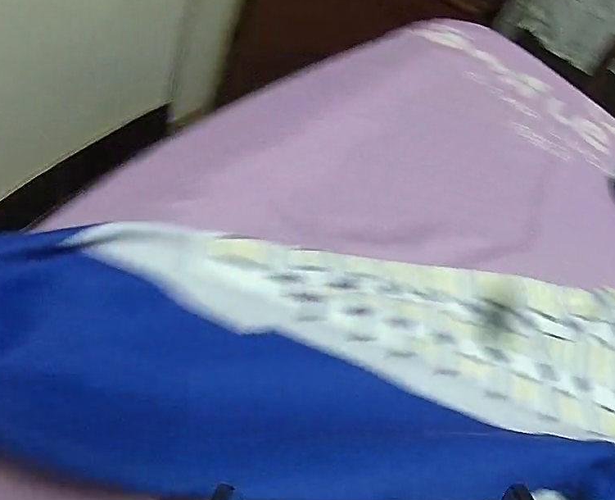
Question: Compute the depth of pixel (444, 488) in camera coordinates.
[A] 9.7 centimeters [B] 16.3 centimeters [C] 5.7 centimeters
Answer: [B] 16.3 centimeters

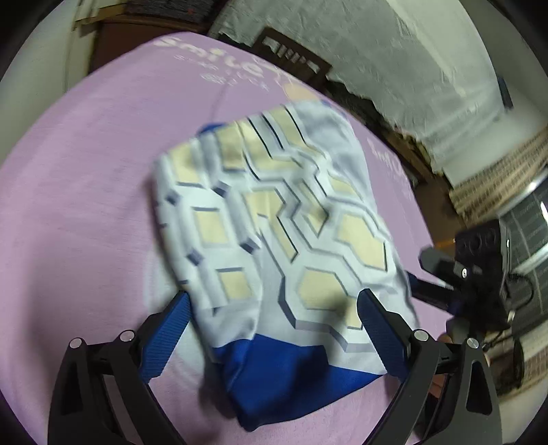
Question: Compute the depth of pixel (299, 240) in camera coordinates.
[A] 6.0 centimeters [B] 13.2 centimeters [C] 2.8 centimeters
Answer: [B] 13.2 centimeters

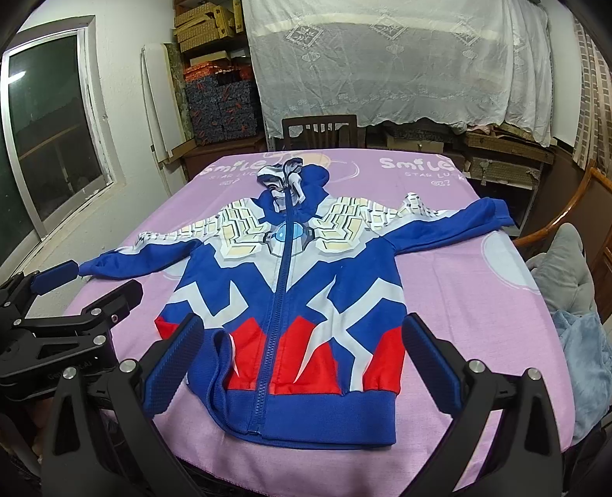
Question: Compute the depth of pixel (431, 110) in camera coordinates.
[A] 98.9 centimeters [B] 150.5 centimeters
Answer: [A] 98.9 centimeters

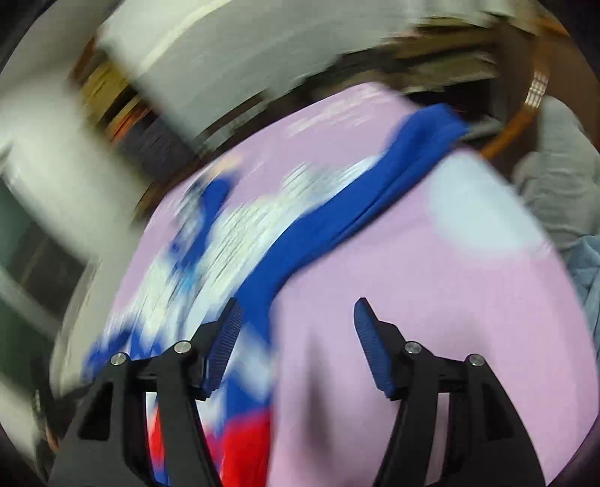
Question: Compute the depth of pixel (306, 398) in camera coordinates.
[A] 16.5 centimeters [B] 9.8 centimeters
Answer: [A] 16.5 centimeters

